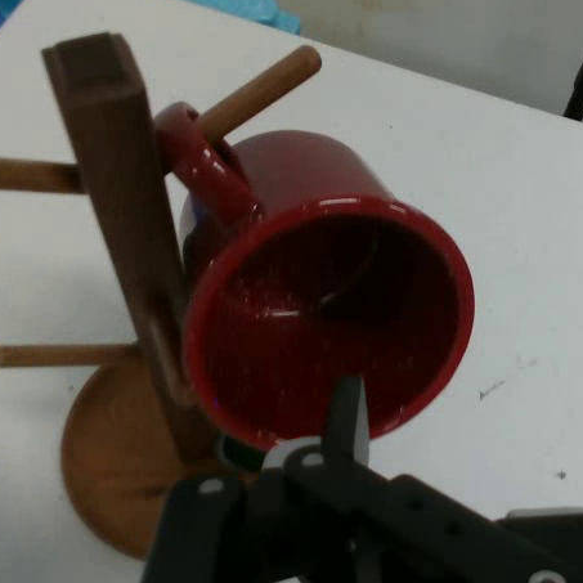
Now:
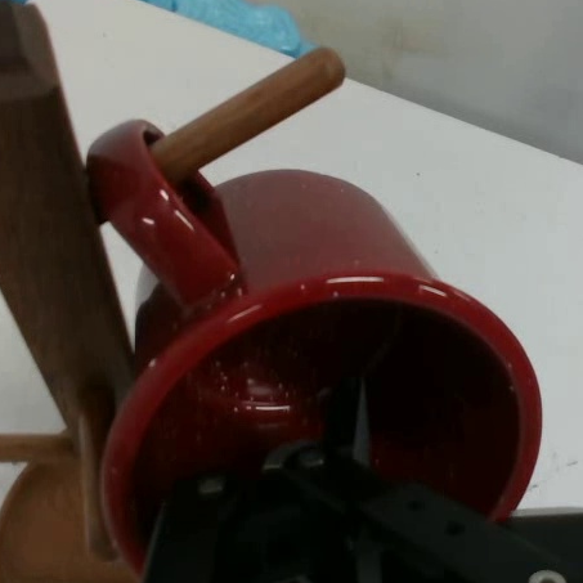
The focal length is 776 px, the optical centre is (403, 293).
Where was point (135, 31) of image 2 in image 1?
[129, 13]
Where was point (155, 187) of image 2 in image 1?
[201, 148]
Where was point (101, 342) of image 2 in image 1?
[163, 261]
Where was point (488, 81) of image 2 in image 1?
[455, 33]
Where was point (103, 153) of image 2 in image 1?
[164, 128]
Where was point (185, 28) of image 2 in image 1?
[174, 7]
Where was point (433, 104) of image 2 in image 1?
[405, 58]
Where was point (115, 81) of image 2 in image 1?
hidden
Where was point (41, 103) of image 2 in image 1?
[134, 100]
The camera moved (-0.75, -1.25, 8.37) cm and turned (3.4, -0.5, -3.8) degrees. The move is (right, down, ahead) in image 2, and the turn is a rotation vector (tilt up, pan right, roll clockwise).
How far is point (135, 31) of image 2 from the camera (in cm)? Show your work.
In image 1: (129, 13)
Lens distortion: small
With the camera's turn undone = (129, 13) rotated by (-3.4, 0.5, 3.8) degrees = (159, 48)
Shift in x = 159 − 135 = 24 px
Pixels from centre = 159 − 403 = -244 px
Depth = (focal length × move right − pixels from centre × move ahead) ÷ shift = (776 × (-0.75) − (-244) × 8.37) ÷ 24 = (-582 − (-2042.28)) ÷ 24 = 1460.28 ÷ 24 = 60.8 cm
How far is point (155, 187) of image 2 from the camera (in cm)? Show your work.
In image 1: (201, 148)
Lens distortion: small
With the camera's turn undone = (201, 148) rotated by (-3.4, 0.5, 3.8) degrees = (219, 183)
Shift in x = 219 − 155 = 64 px
Pixels from centre = 219 − 403 = -184 px
Depth = (focal length × move right − pixels from centre × move ahead) ÷ shift = (776 × (-0.75) − (-184) × 8.37) ÷ 64 = (-582 − (-1540.08)) ÷ 64 = 958.08 ÷ 64 = 15.0 cm
